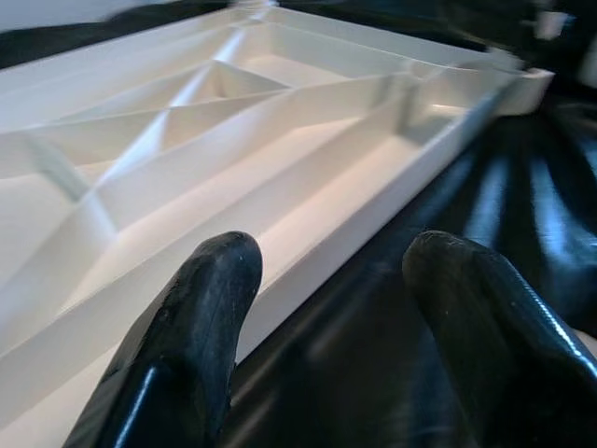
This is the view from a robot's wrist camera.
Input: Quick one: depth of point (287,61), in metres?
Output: The depth is 0.354 m.
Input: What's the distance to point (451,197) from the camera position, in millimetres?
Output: 228 mm from the camera.
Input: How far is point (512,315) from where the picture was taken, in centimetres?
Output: Looks like 6.2 cm.
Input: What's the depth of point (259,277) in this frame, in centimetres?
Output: Depth: 10.3 cm.
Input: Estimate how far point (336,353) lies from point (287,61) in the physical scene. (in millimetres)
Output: Best guess: 289 mm.
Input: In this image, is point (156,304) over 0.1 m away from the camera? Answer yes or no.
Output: No.
